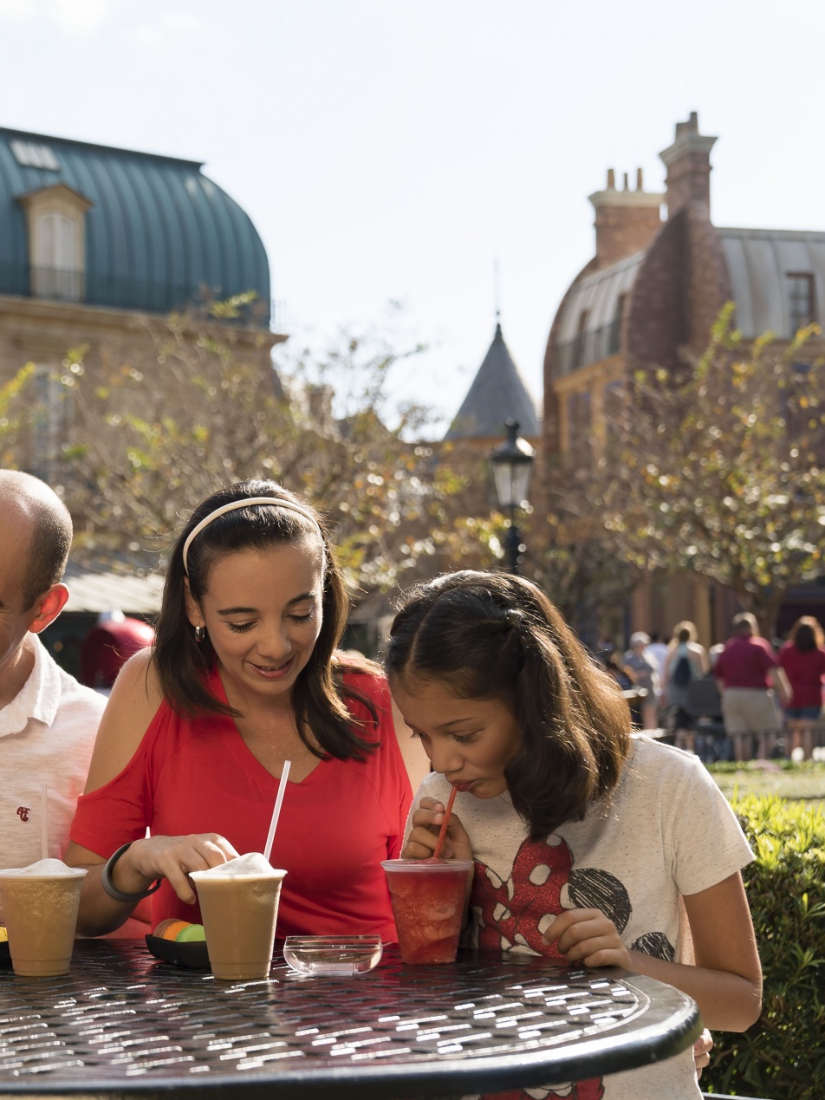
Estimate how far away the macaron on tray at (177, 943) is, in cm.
255.3
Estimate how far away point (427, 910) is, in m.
2.566
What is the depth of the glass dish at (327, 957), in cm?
248.8
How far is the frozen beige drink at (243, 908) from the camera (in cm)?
240.2
